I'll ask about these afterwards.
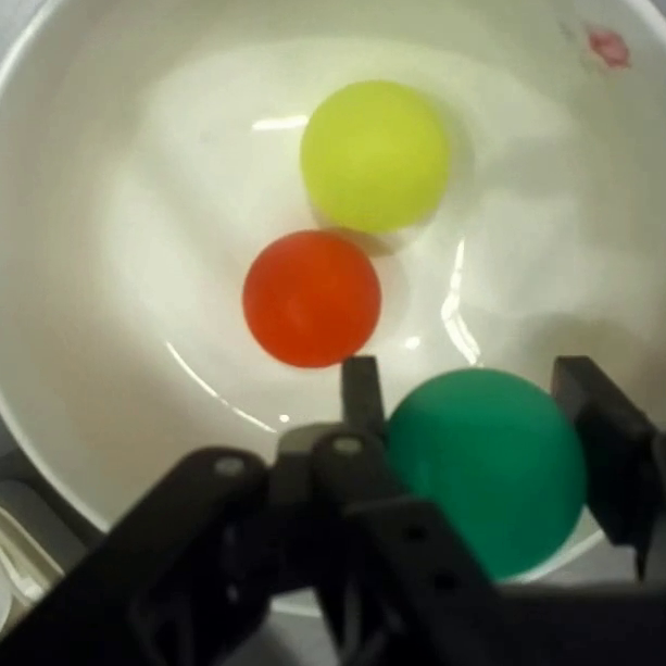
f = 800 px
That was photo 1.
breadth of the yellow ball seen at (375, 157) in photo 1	41 millimetres
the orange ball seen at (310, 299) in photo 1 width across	40 millimetres
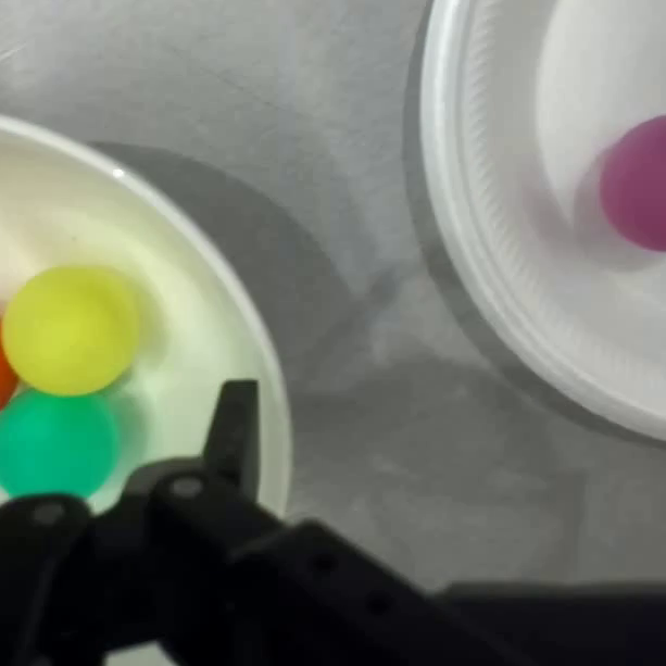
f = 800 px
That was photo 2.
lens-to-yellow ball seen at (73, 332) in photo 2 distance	238 millimetres
